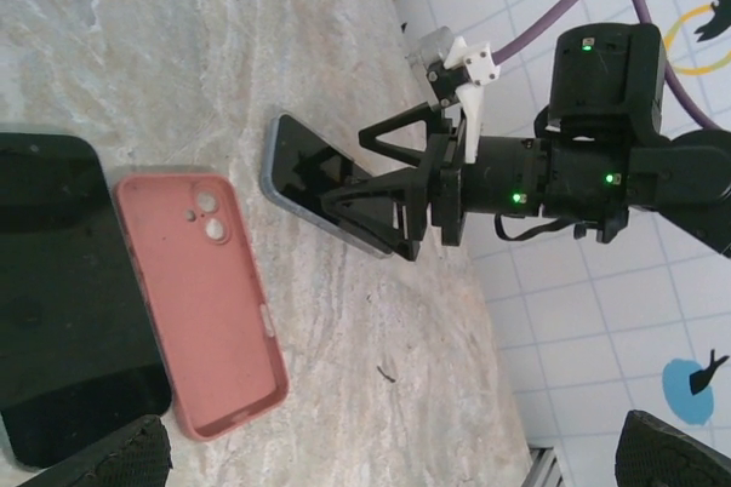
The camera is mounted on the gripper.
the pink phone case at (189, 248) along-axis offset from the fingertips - 0.183 m.
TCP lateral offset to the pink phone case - 0.118 m left.
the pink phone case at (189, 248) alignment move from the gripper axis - 0.118 m left / 0.041 m down.
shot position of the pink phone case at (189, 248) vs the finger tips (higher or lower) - Higher.
